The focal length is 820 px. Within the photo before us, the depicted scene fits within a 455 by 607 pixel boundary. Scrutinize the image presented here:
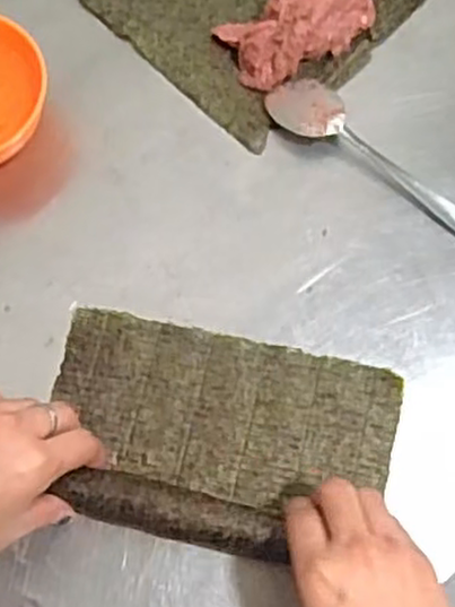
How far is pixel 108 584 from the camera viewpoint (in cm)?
45.0

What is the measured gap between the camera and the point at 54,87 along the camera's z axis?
1.786ft

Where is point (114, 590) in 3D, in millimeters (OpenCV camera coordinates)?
(-62, 157, 449)

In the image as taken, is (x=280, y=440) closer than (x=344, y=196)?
Yes

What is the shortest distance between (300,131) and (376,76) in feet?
0.244

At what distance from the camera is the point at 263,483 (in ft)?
1.524

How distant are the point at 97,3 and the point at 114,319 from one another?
0.734 ft

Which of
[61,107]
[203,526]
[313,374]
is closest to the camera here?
[203,526]

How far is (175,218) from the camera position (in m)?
0.517

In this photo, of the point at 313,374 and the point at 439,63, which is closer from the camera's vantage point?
the point at 313,374

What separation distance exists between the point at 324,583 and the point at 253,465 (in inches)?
4.26

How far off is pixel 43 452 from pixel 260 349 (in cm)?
15.3

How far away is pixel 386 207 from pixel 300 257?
0.065 meters

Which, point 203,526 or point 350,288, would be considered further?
point 350,288

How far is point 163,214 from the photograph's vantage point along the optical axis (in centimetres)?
51.8

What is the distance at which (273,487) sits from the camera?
46.3 cm

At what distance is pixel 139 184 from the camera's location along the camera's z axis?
1.727 feet

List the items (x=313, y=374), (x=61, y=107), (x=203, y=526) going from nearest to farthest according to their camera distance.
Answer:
(x=203, y=526) < (x=313, y=374) < (x=61, y=107)

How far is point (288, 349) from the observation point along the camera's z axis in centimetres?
48.9

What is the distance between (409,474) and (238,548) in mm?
108

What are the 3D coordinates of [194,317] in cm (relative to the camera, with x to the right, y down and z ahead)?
(-2.0, 0.8, 49.6)

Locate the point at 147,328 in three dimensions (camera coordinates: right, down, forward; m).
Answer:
(-0.048, 0.015, 0.492)

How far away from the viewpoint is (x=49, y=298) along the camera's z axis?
0.504 meters
